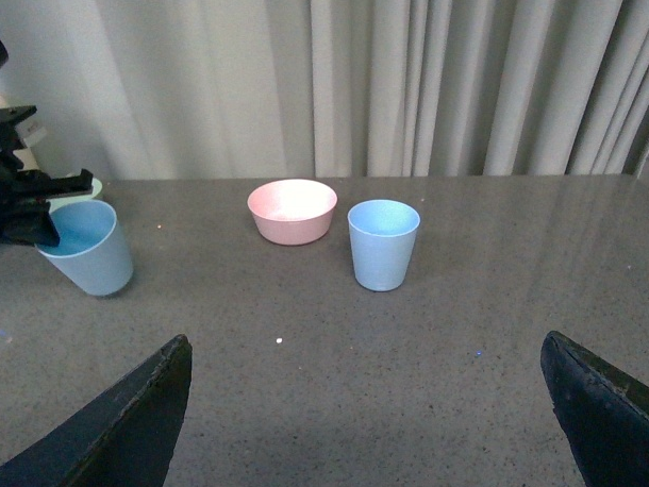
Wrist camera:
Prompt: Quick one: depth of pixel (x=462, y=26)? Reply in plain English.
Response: The camera is separated from pixel (x=462, y=26) by 61.2 cm.

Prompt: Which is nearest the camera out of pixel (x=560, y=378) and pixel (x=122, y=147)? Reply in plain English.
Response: In the comparison between pixel (x=560, y=378) and pixel (x=122, y=147), the closer to the camera is pixel (x=560, y=378).

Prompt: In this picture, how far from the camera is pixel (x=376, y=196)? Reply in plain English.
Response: From where the picture was taken, pixel (x=376, y=196) is about 67.5 cm away.

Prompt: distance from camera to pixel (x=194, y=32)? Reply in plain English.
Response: Along the camera's viewing axis, pixel (x=194, y=32) is 61.6 cm out.

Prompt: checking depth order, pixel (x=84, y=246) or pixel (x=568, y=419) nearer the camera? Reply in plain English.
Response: Checking pixel (x=84, y=246) against pixel (x=568, y=419), the one with less depth is pixel (x=568, y=419).

